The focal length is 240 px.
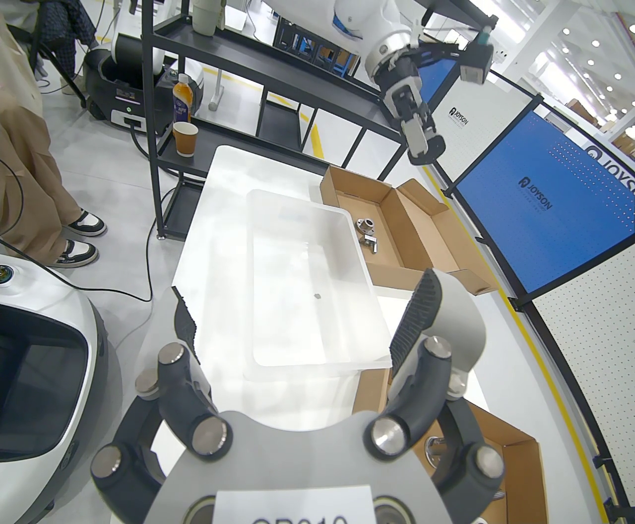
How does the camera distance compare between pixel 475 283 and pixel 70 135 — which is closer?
pixel 475 283

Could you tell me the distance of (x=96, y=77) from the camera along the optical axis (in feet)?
4.057

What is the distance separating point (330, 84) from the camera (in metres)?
0.791

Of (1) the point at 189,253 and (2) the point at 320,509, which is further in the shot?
(1) the point at 189,253

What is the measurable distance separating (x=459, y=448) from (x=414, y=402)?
0.021m

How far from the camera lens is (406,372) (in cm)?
7.6

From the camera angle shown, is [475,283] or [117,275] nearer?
[475,283]

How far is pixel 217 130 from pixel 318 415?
1.096 metres

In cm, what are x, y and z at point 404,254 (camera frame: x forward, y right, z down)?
(57.9, 22.8, -0.5)

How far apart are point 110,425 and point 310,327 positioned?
88.8cm

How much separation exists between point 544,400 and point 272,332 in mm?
1713

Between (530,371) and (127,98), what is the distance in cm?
283.5

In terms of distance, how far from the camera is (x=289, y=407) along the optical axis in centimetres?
30.0

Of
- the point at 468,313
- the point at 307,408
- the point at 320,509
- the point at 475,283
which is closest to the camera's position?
the point at 320,509

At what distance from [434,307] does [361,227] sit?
525 mm

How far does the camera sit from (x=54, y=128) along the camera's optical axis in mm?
1288

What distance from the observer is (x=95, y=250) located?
101.3 centimetres

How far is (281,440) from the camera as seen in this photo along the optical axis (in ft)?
0.181

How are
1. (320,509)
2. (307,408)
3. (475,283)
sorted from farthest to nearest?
(475,283)
(307,408)
(320,509)

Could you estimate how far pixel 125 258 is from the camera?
107.6cm

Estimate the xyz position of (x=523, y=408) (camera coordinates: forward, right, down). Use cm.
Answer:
(110.3, 106.3, 75.4)

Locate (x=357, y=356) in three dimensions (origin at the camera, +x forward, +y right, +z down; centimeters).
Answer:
(36.2, 7.1, 15.2)

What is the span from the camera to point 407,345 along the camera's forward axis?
0.287 ft
